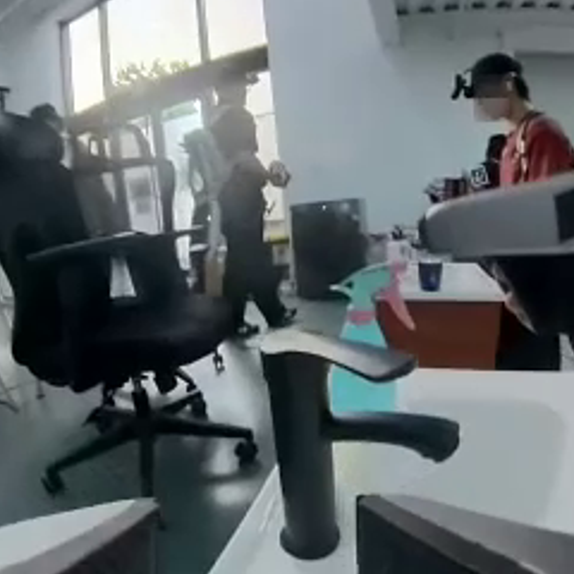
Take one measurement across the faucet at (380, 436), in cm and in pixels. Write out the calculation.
Real size ≈ 11.2 cm
Edges: (278, 447), (459, 428)
Apparent size = √((459 − 278)² + (447 − 428)²) = 182 px
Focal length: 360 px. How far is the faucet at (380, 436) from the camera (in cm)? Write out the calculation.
Depth = focal length × real size ÷ apparent size = 360 × 11.2 ÷ 182 = 22.2 cm
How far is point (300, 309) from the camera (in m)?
2.903
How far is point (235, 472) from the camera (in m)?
1.092
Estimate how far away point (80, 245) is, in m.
0.642
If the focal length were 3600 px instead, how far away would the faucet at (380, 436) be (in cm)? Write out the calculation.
Depth = focal length × real size ÷ apparent size = 3600 × 11.2 ÷ 182 = 221.5 cm
